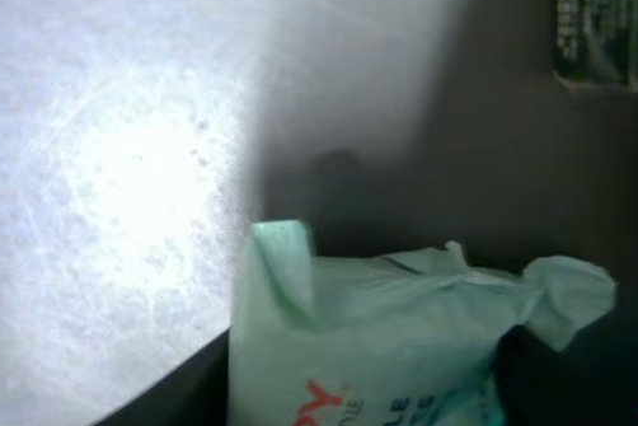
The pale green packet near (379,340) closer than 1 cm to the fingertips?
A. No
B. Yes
A
